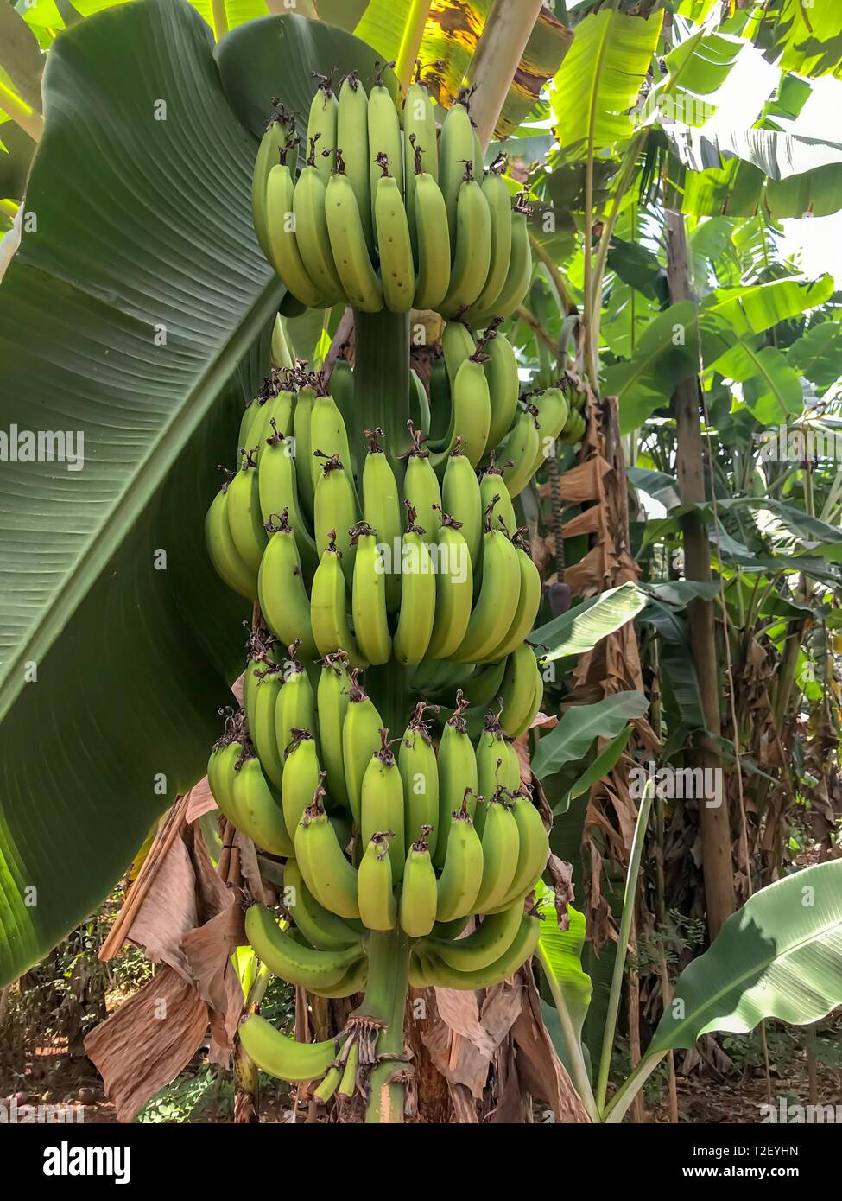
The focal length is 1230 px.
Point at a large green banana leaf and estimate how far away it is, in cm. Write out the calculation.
Position in the image: (713, 347)
Endpoints: (608, 390), (832, 292)
Apparent span = sqrt((832 - 608)^2 + (390 - 292)^2) = 244 px
Actual span: about 66.5 cm
Depth = focal length * actual span / apparent span = 1230 * 66.5 / 244 = 335.2 cm
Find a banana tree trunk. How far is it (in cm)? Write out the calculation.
Position in the image: (697, 606)
Endpoints: (673, 216), (715, 937)
Apparent span = sqrt((715 - 673)^2 + (937 - 216)^2) = 722 px
Actual span: about 202.1 cm
Depth = focal length * actual span / apparent span = 1230 * 202.1 / 722 = 344.3 cm
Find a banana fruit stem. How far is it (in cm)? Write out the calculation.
Position in the image: (384, 689)
Endpoints: (384, 310), (390, 1121)
Apparent span = sqrt((390 - 384)^2 + (1121 - 310)^2) = 811 px
Actual span: about 94.2 cm
Depth = focal length * actual span / apparent span = 1230 * 94.2 / 811 = 142.9 cm
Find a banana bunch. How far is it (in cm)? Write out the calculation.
Position in the image: (378, 532)
Endpoints: (217, 496), (534, 564)
Apparent span = sqrt((534 - 217)^2 + (564 - 496)^2) = 324 px
Actual span: about 36.6 cm
Depth = focal length * actual span / apparent span = 1230 * 36.6 / 324 = 138.9 cm
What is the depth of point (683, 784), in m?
3.499
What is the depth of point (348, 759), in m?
1.310
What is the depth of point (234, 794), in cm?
134.3
